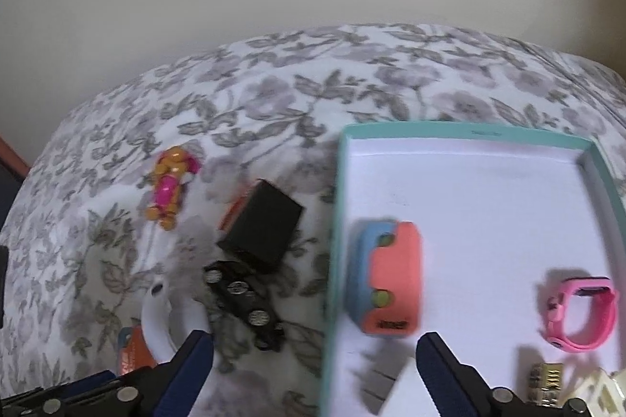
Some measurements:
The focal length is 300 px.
<question>Which side of the black toy car would I tap, left or right as seen in the image, to move it farther from the white block at (408, 413)?
1: right
2: left</question>
<answer>1</answer>
<question>Which direction, left or right, is a sideways-moving arm going if it passes over the black toy car before the white block at (408, 413)?
1: left
2: right</question>
<answer>2</answer>
<question>Which of the white block at (408, 413) or the black toy car has the larger y coordinate if y increases downward in the image?
1: the white block
2: the black toy car</question>
<answer>1</answer>
